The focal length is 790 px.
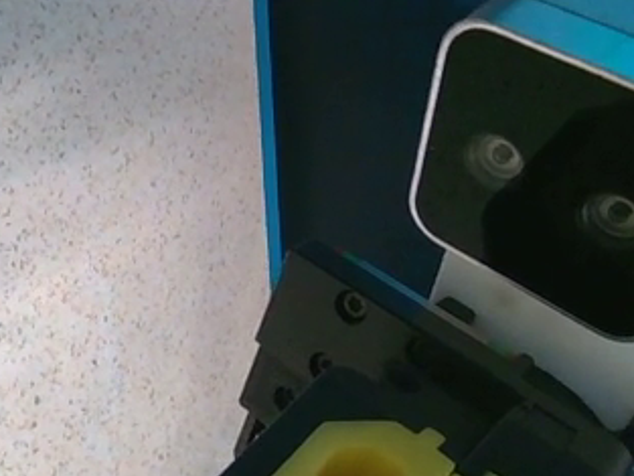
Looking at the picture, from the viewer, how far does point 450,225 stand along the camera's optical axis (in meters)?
0.130

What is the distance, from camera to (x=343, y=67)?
0.671 metres

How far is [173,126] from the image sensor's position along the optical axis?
46.6 cm

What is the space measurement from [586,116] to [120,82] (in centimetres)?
33.0

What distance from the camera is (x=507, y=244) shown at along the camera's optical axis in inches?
4.93

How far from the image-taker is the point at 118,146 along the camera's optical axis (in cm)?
39.8

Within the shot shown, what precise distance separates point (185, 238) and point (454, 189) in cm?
37.3

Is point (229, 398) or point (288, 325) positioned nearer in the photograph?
point (288, 325)

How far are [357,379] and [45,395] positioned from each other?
24.0cm

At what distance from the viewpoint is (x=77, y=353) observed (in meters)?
0.359

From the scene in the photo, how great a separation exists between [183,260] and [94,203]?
0.372 ft

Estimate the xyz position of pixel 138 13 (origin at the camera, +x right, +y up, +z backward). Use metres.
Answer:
(-0.096, 0.121, -0.420)

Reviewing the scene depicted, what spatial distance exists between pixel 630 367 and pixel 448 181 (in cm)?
5.0

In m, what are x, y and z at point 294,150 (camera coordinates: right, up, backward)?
(-0.021, 0.076, -0.694)

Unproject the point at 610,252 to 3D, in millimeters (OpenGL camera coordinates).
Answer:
(41, -2, -115)

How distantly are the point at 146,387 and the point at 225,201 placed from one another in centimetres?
16.6

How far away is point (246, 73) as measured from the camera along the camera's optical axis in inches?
23.40

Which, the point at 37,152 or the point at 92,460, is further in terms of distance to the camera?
the point at 92,460

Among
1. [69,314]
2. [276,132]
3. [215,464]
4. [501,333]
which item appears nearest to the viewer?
[501,333]

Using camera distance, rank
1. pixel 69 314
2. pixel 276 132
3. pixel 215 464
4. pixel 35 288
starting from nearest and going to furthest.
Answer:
pixel 35 288
pixel 69 314
pixel 215 464
pixel 276 132

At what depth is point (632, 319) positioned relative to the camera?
0.119 meters

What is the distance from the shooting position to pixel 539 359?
152mm
